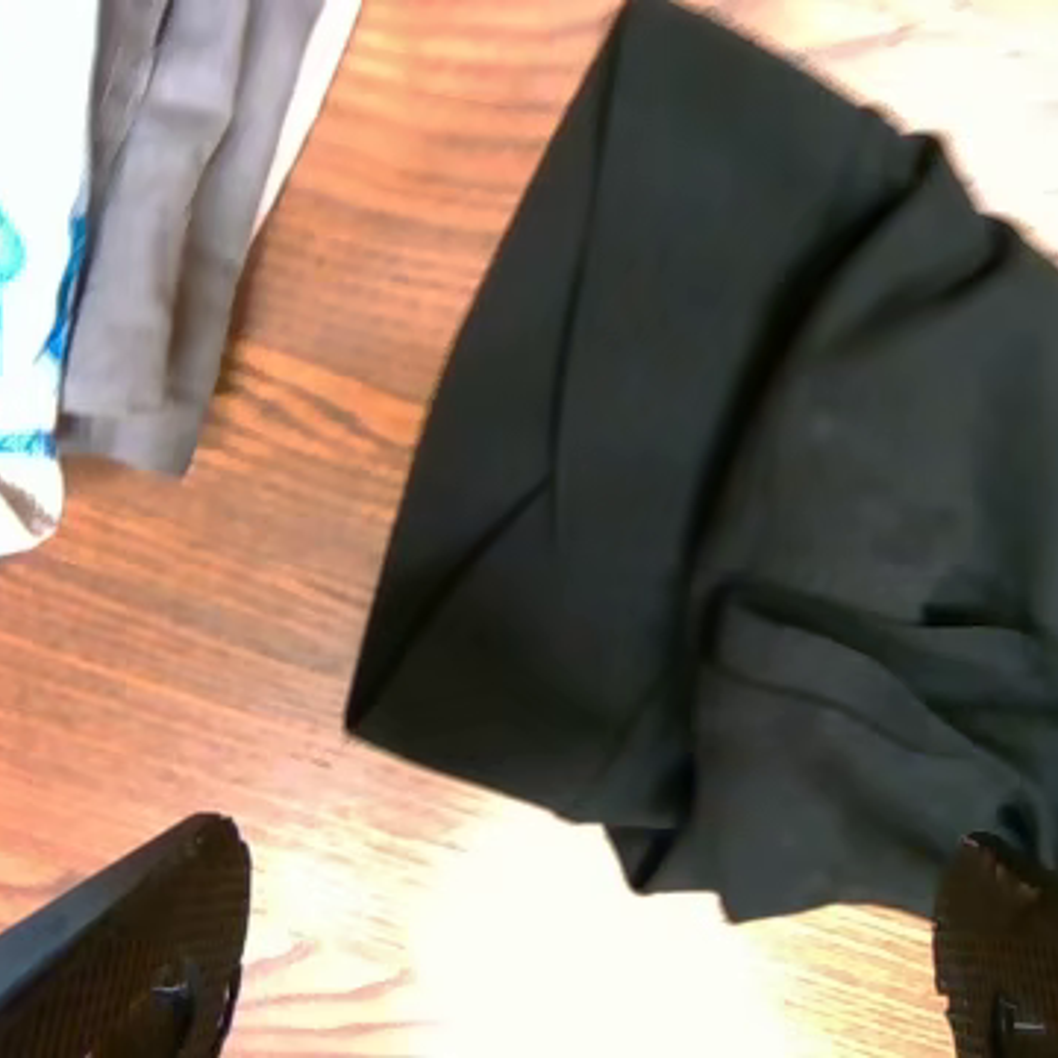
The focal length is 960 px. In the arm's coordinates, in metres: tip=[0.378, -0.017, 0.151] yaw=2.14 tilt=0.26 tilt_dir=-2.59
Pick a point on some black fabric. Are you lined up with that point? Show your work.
Black fabric: at (868, 583)
Where the gripper would land: (594, 546)
Offset right in the image ≈ 0.067 m
Offset up in the image ≈ -0.005 m
Image right, in the arm's axes = (cos(yaw), sin(yaw)) = (cos(2.14), sin(2.14)) = (-0.539, 0.842)
Image up, in the arm's axes = (-sin(yaw), cos(yaw)) = (-0.842, -0.539)
Move = offset right × image right + offset up × image up = 0.067 × (-0.539, 0.842) + (-0.005) × (-0.842, -0.539) = (-0.032, 0.059) m
Goal = tip + move = (0.378, -0.017) + (-0.032, 0.059) = (0.346, 0.042) m
Distance to move = √((-0.032)² + 0.059²) = 0.067 m
Lined up (within 0.02 m)? 0.067 ≥ 0.02, so no
